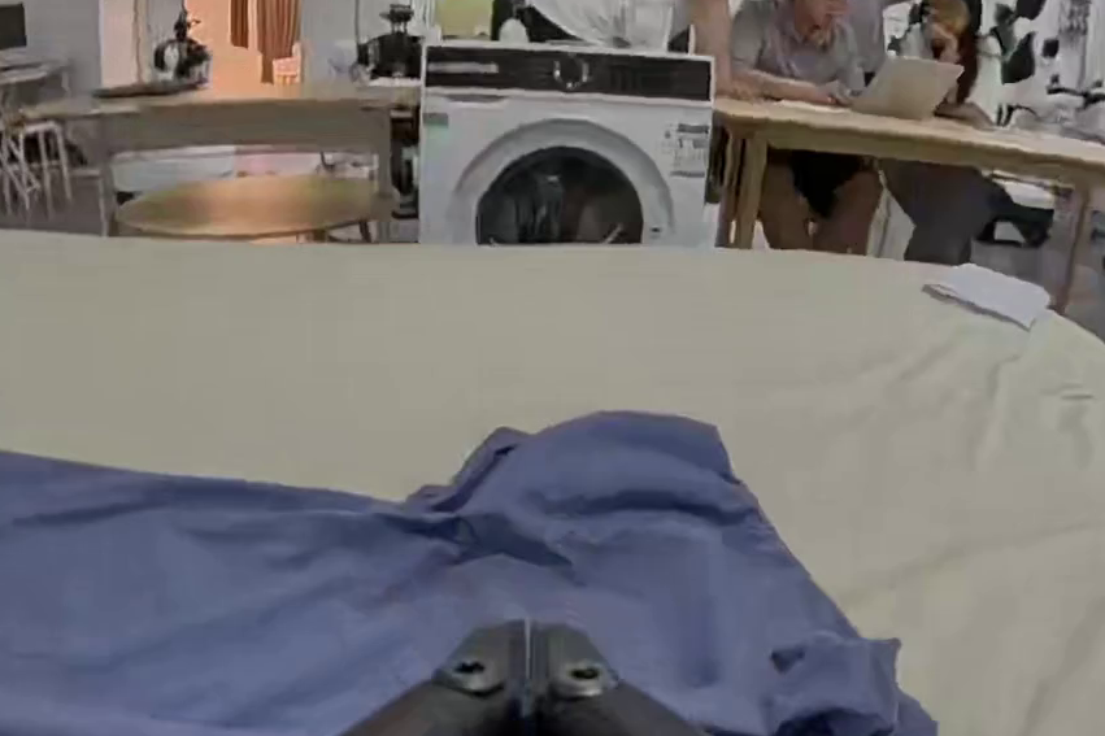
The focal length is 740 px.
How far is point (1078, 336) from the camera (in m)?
0.761
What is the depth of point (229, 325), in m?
0.689
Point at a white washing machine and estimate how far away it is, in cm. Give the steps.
Pixel: (546, 142)
Opposite edges: (420, 142), (709, 144)
Span in the image = sqrt((709 - 420)^2 + (144 - 142)^2) = 289 px
Physical span ≈ 57.9 cm
Depth = focal length * physical span / span in the image = 740 * 57.9 / 289 = 148.3 cm
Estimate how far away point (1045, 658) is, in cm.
29.9
